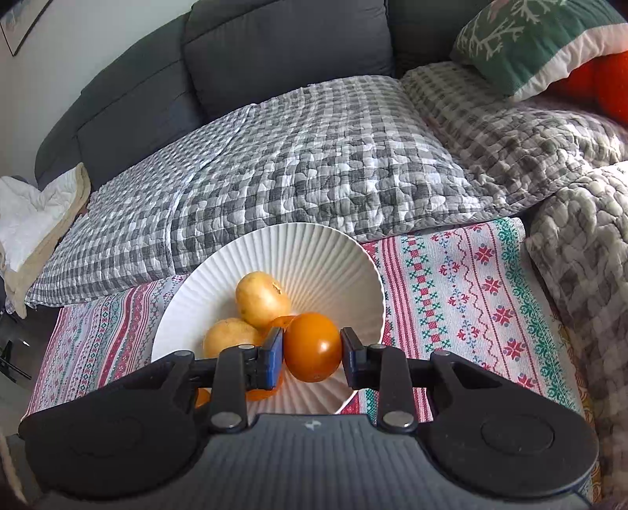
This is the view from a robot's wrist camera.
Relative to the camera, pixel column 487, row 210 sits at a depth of 0.215 m.
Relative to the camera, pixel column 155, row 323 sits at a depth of 0.309 m.
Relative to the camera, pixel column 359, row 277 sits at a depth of 0.216 m.
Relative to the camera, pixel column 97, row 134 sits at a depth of 0.768 m.
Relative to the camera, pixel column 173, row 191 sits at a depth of 0.389 m.
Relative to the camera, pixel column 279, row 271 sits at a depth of 0.269 m.
